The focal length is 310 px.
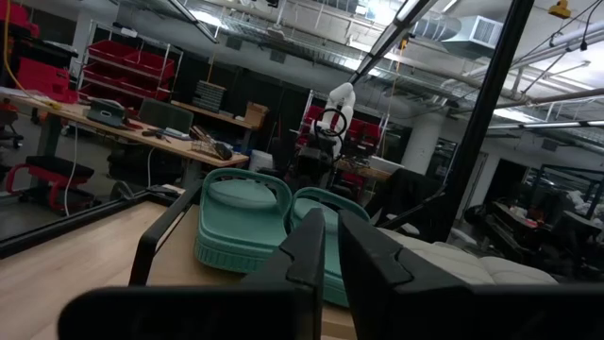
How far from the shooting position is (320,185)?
62.3 centimetres

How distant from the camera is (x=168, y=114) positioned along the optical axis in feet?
8.96

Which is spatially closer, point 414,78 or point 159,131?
point 159,131

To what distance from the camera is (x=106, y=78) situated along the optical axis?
4.01 metres

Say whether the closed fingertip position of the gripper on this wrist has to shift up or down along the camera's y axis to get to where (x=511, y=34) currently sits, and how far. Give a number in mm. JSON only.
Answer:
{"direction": "up", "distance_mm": 346}

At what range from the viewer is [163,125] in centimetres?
268.6

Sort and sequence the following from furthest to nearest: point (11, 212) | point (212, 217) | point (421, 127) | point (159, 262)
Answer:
point (421, 127), point (11, 212), point (212, 217), point (159, 262)

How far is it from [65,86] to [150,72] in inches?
77.28

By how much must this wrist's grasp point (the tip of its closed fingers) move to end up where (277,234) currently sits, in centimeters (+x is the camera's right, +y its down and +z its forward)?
(-3.6, 4.3, 19.5)

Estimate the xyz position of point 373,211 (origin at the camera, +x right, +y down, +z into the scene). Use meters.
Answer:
(0.556, 0.309, 2.465)

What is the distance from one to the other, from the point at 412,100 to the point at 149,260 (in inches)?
208.57

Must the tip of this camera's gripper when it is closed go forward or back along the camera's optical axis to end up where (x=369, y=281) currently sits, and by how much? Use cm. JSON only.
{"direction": "back", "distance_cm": 3.7}

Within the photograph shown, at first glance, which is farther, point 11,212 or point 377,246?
point 11,212

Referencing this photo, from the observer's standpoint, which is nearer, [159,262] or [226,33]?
[159,262]

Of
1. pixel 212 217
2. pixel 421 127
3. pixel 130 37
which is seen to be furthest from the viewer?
pixel 421 127

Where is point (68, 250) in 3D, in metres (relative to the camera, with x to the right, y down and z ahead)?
(-0.356, 0.118, 0.456)

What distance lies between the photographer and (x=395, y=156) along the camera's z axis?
16.363 ft

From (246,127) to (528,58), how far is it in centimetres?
369.8

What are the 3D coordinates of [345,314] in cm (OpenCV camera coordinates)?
(3.4, 11.7, 25.0)

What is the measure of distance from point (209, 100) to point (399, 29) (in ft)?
9.29

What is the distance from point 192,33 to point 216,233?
5.36 metres

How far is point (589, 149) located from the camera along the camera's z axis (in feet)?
15.65

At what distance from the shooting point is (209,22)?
15.410 ft

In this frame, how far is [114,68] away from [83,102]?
193.4cm

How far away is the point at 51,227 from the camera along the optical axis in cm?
48.4

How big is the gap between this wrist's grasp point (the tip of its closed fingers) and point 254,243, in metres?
0.15

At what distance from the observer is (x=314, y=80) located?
194.35 inches
